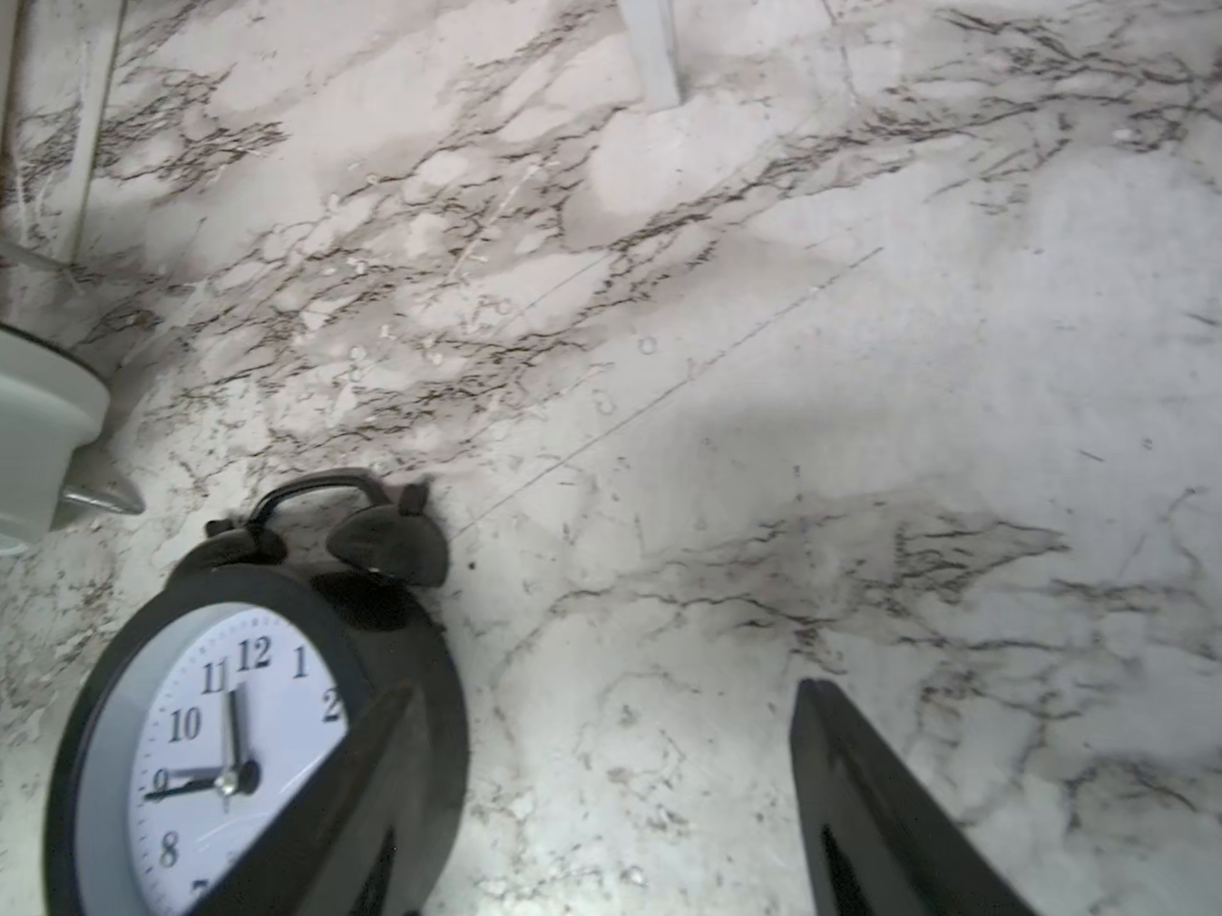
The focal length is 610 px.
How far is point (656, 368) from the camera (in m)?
0.20
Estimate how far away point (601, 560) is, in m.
0.19
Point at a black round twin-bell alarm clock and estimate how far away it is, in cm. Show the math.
Pixel: (258, 789)
Edge pixels: (75, 704), (463, 704)
Size in the image = 463 - 75 = 388 px
Physical size ≈ 11.4 cm
Depth = focal length * physical size / size in the image = 610 * 11.4 / 388 = 17.9 cm
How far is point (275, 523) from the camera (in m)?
0.22
